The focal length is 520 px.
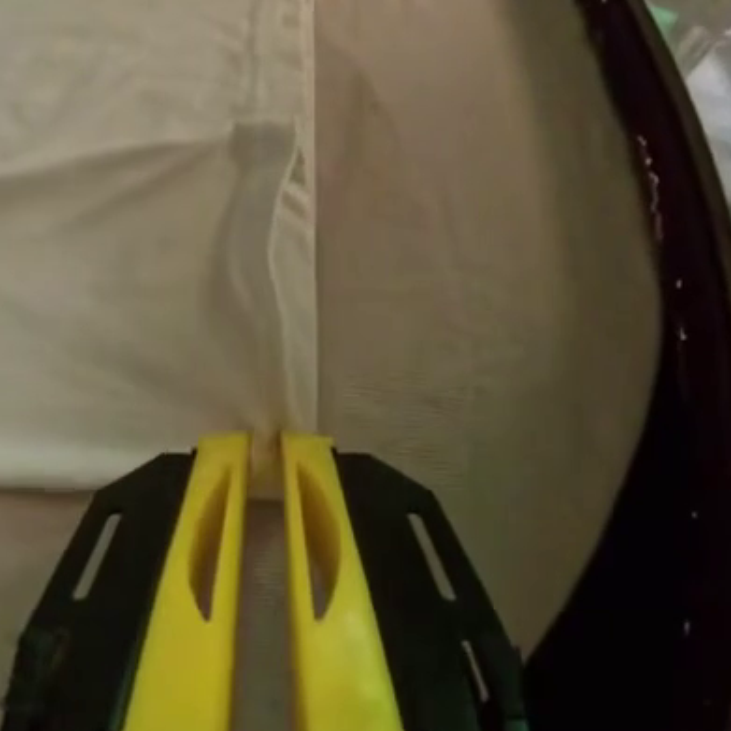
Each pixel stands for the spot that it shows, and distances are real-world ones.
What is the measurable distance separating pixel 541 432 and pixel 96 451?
0.172 metres

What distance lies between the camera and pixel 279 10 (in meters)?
0.225

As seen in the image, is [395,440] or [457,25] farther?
[457,25]

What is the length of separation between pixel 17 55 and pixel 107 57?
49 millimetres

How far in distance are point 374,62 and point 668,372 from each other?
0.633 ft

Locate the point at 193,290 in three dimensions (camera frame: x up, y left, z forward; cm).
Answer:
(2.9, 6.3, 18.7)

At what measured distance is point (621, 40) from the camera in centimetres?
23.7

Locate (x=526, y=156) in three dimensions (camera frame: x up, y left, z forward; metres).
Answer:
(0.098, -0.077, 0.236)

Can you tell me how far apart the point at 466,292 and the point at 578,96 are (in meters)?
0.140

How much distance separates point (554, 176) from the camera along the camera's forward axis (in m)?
0.237

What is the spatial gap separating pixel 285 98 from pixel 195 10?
7.2 cm

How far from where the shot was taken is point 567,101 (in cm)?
25.0

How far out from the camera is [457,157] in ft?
0.744

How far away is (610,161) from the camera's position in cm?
24.7

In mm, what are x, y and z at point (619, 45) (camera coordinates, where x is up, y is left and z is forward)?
(168, -139, 240)

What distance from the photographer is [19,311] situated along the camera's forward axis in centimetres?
17.3

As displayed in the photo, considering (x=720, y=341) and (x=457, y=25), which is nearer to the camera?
(x=720, y=341)

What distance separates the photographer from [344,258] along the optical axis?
8.05 inches

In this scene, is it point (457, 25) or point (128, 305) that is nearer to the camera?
point (128, 305)

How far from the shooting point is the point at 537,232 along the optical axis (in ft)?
0.746

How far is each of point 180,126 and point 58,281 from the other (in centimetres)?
8.3
